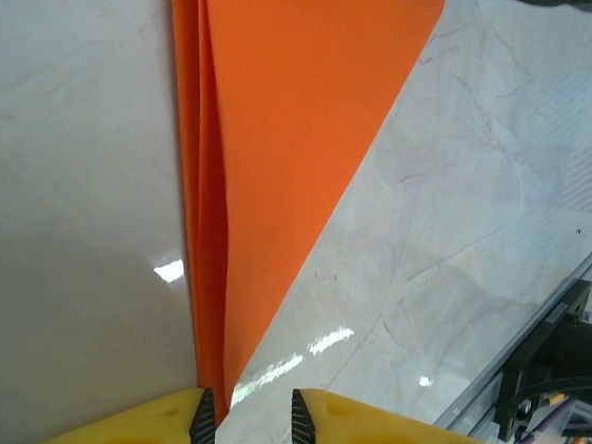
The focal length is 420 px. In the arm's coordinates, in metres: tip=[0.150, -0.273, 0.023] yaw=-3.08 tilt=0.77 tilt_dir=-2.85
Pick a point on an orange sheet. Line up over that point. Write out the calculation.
Orange sheet: pixel (291, 82)
Spot straight below the gripper: (227, 392)
Gap right in the image ≈ 0.018 m
Gap up in the image ≈ 0.070 m
Image right, in the arm's axes = (cos(yaw), sin(yaw)) = (cos(-3.08), sin(-3.08)) = (-0.998, -0.062)
Image up, in the arm's axes = (-sin(yaw), cos(yaw)) = (0.062, -0.998)
Move = gap right · image right + gap up · image up = 0.018 · (-0.998, -0.062) + 0.070 · (0.062, -0.998) = (-0.014, -0.071) m
New position = tip + move = (0.150, -0.273) + (-0.014, -0.071) = (0.136, -0.344) m
Length of the move = √((-0.014)² + (-0.071)²) = 0.072 m
Lined up before moving (within 0.02 m)? 0.072 ≥ 0.02, so no
